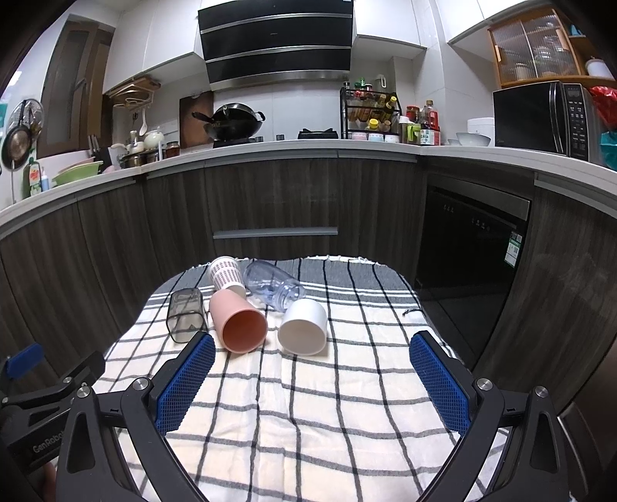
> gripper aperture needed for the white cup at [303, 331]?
My estimate is 6.3 cm.
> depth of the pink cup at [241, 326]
It's 36.1 cm away.
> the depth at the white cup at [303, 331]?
Its depth is about 31.4 cm.
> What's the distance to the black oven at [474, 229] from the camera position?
62.7 cm or so.
